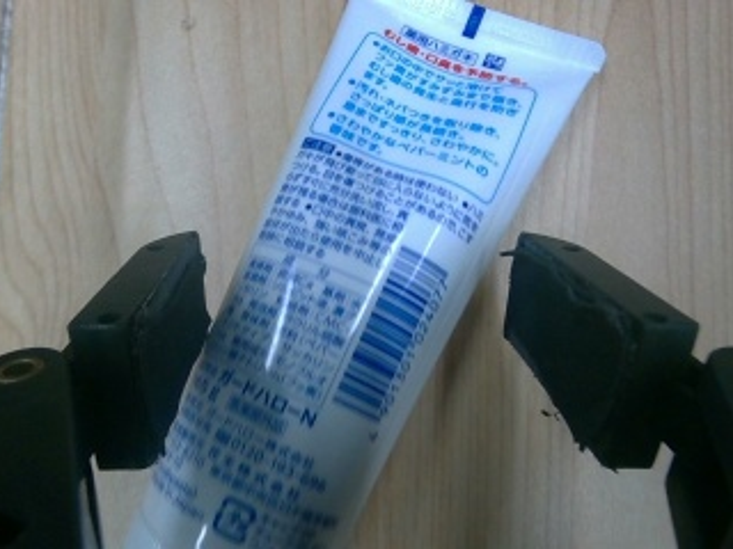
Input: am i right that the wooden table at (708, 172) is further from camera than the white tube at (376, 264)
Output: yes
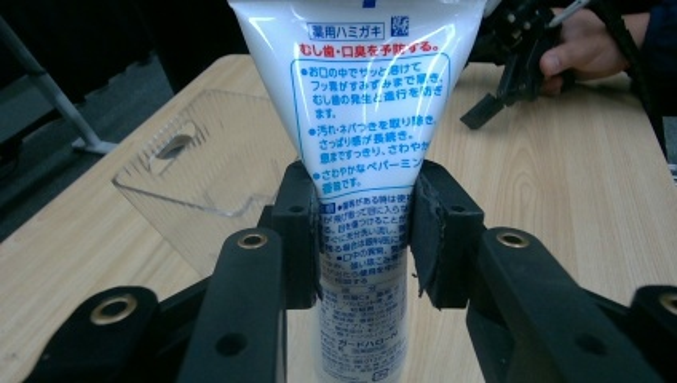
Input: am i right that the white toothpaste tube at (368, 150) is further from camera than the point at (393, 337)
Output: no
